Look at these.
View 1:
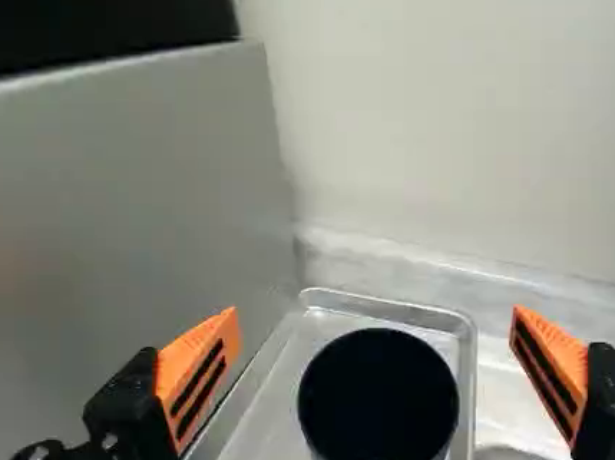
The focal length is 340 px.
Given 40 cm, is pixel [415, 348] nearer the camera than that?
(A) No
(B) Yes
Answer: (B)
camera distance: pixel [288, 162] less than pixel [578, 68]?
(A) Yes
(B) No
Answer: (B)
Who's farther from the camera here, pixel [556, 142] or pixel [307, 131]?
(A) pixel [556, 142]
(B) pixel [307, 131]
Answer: (B)
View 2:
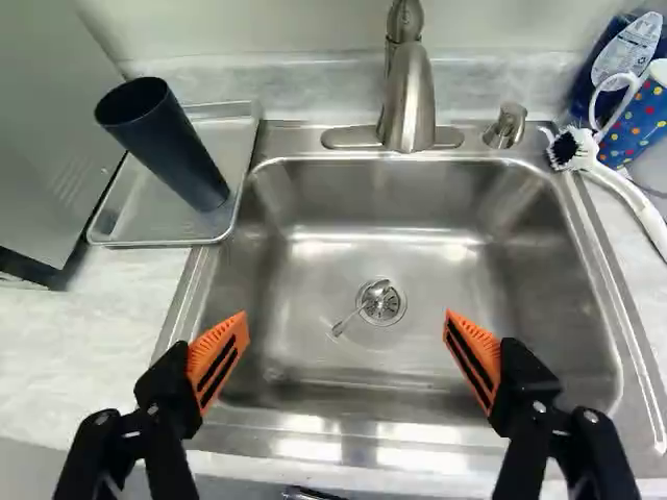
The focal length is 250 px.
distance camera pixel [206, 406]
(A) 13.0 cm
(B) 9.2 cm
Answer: (A)
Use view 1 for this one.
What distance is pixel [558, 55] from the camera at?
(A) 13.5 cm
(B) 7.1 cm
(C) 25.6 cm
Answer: (C)
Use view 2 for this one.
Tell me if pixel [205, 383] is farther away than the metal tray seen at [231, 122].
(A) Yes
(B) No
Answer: (B)
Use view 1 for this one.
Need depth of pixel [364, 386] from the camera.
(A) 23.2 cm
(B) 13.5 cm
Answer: (A)
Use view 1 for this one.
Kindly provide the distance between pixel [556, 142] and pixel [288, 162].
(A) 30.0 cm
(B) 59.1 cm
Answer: (A)
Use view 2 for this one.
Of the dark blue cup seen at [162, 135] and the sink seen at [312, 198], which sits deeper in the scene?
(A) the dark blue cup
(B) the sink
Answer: (B)
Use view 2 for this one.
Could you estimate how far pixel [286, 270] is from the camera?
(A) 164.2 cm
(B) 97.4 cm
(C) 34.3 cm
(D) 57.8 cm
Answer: (D)
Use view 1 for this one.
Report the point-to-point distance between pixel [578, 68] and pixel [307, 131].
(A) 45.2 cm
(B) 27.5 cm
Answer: (B)
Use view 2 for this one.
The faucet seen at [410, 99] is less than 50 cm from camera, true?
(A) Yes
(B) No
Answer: (A)
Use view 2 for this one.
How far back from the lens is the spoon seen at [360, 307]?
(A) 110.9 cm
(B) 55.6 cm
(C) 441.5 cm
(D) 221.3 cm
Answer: (B)
